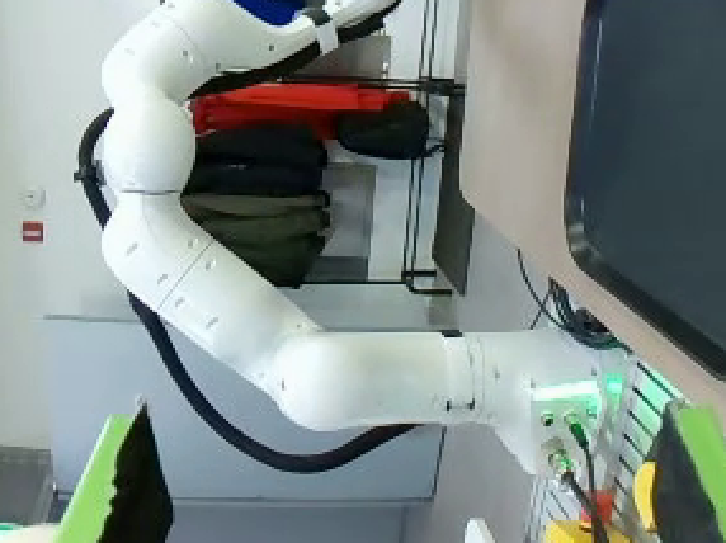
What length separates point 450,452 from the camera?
4.427 m

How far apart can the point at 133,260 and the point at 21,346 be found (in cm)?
389.9

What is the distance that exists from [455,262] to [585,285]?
11.764 feet

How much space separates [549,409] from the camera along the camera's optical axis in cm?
104.2

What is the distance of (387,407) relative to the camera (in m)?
1.012

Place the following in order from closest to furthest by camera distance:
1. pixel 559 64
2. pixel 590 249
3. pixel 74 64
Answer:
pixel 590 249 < pixel 559 64 < pixel 74 64

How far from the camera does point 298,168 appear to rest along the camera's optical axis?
4.141m

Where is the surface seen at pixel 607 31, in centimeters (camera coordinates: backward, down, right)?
(-73.9, -20.1, 20.8)

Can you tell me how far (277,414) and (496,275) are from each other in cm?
130.2

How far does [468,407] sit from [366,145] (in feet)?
10.661

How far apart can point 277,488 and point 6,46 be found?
8.341ft

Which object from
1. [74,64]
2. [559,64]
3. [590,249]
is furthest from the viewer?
[74,64]

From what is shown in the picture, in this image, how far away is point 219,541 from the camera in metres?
5.160

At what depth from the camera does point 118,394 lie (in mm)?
4259

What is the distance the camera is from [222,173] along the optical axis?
160.92 inches

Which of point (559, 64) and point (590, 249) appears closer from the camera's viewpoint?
point (590, 249)

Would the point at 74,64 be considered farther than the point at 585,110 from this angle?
Yes

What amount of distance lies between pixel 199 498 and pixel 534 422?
12.703ft

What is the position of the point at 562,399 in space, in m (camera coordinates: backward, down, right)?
(-1.037, 0.150, 0.228)

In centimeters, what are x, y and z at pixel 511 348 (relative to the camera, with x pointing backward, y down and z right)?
(-105.7, 9.1, 17.2)

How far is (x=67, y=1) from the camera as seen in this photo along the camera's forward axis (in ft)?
13.374

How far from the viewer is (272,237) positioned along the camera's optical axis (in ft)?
13.690

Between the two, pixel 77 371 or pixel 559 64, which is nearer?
pixel 559 64
